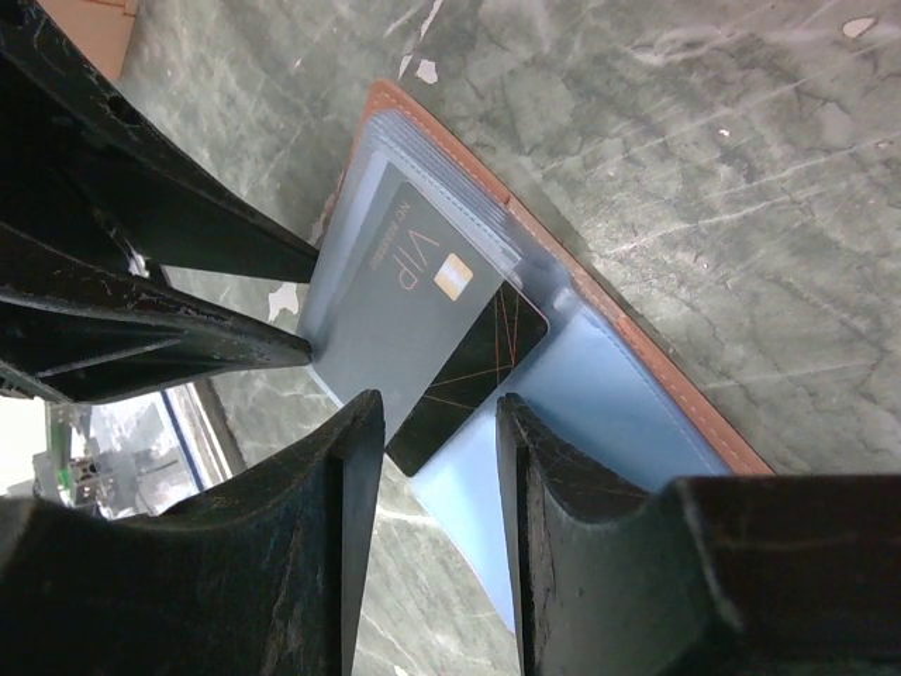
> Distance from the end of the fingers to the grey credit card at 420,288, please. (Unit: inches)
I estimate 1.2 in.
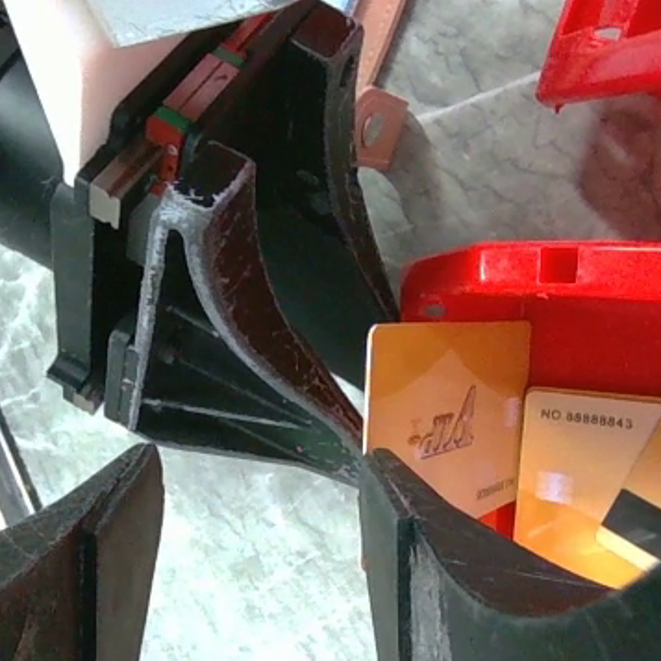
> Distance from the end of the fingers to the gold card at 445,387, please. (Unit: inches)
I estimate 2.2 in.
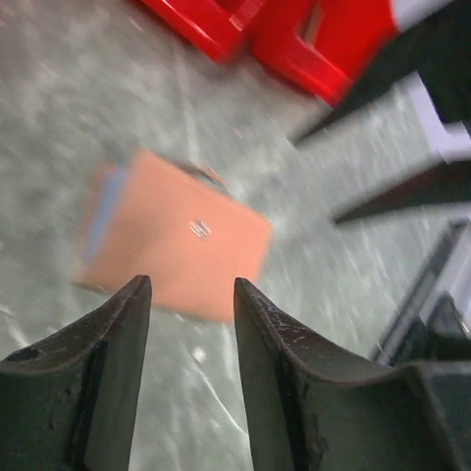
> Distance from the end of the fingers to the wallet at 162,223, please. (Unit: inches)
I estimate 2.6 in.
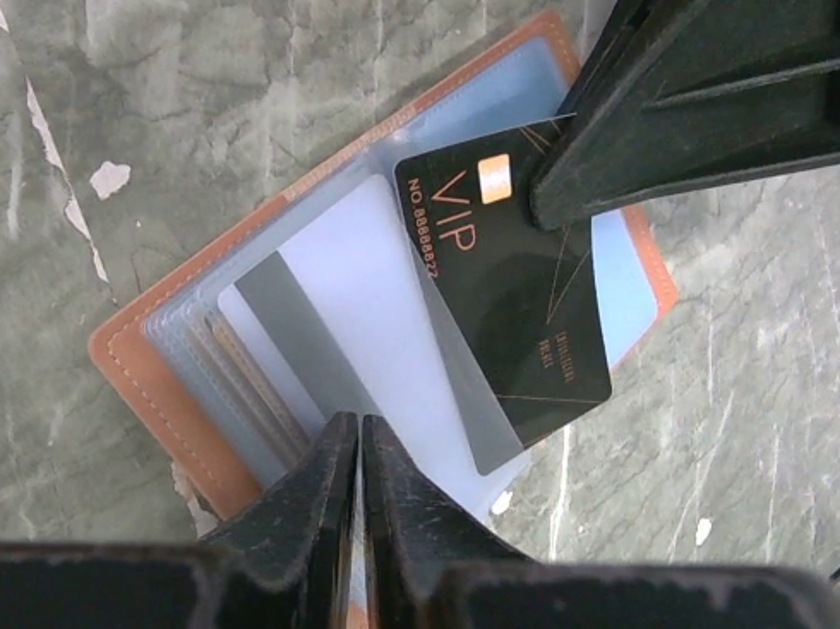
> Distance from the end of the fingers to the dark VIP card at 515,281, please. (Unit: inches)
I estimate 2.3 in.
